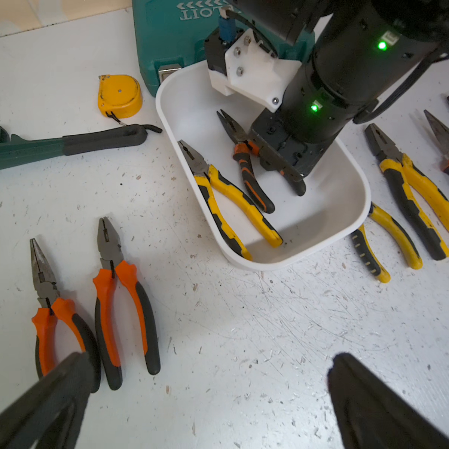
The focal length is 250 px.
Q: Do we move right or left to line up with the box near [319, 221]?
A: Right
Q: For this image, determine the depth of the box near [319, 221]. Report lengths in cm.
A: 29.7 cm
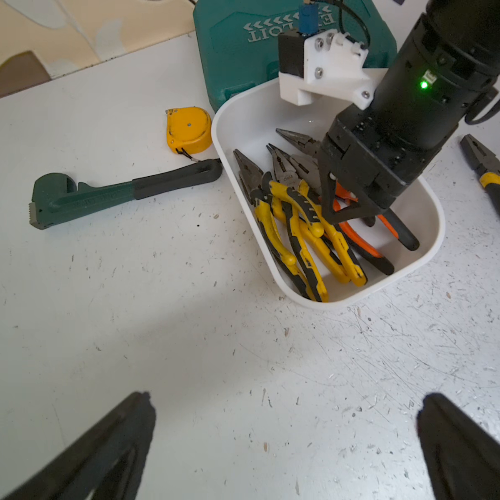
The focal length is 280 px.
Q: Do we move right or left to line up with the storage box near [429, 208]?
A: Right
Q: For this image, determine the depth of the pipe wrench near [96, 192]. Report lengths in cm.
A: 33.2 cm
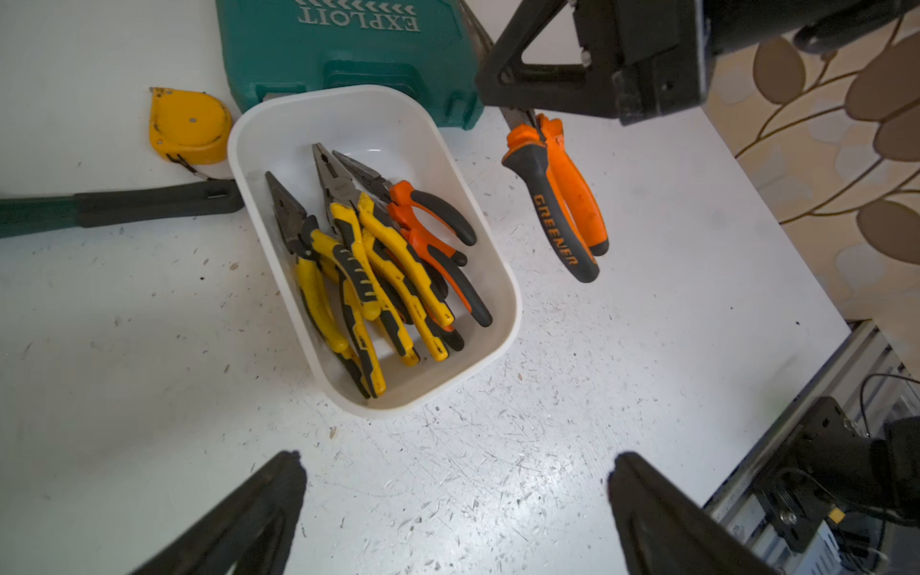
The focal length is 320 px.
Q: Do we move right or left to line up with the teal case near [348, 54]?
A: Left
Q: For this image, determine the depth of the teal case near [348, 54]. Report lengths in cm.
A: 30.0 cm
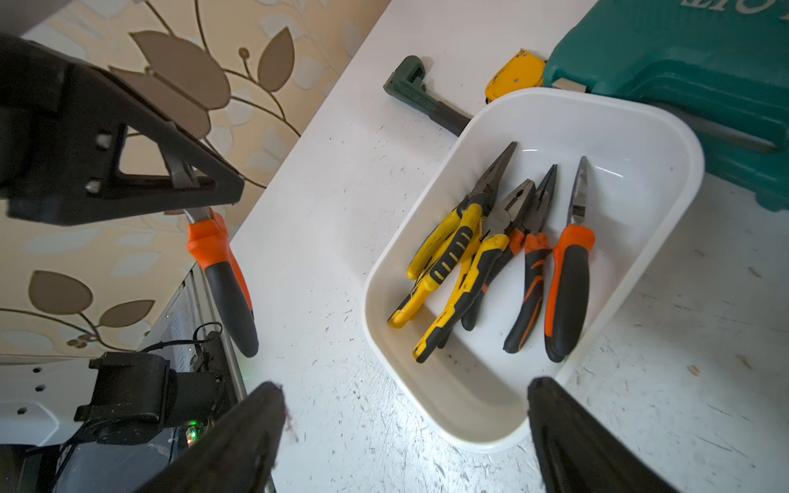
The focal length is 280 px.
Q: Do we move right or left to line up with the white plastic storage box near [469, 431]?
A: Right
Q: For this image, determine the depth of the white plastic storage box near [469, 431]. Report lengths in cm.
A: 18.8 cm
